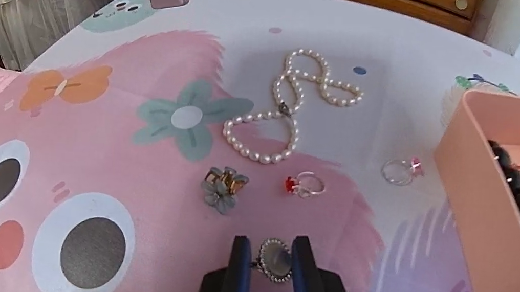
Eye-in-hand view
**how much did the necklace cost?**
Can't tell from the photo.

**How far does the round pearly brooch @ x=274, y=262 lie from the point of view of this shot (m)? Just the number.**
0.128

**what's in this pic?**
A gripper is reaching toward a round ornament on a brightly patterned surface, with a few other small accessories laid out nearby and part of a box on the right.

**At what distance from the camera does the peach box @ x=463, y=130 appear (m)? Just the number.**
0.142

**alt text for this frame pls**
Several pieces of jewelry lie on a colorful cartoon-print tabletop, with dark gripper fingers at the bottom edge.

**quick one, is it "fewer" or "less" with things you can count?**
Use "fewer" with countable things, like "fewer screws".

**Tell me the width of the flower clip @ x=223, y=189 in the real world. Measure in m. Just the number.**
0.018

